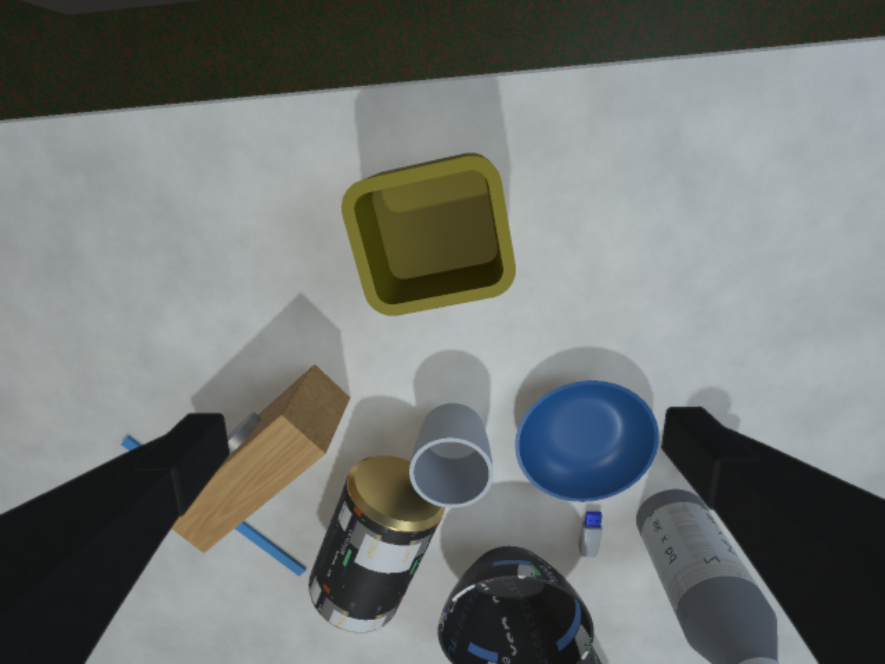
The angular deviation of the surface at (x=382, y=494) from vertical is 0°.
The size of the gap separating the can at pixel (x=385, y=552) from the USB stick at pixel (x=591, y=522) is 0.118 m.
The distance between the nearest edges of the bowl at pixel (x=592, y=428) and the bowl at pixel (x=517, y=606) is 0.053 m.
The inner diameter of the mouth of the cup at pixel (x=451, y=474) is 0.050 m.
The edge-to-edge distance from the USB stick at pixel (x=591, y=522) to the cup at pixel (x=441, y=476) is 0.102 m.
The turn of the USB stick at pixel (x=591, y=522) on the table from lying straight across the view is 89°.
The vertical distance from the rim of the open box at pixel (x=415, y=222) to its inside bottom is 0.056 m.
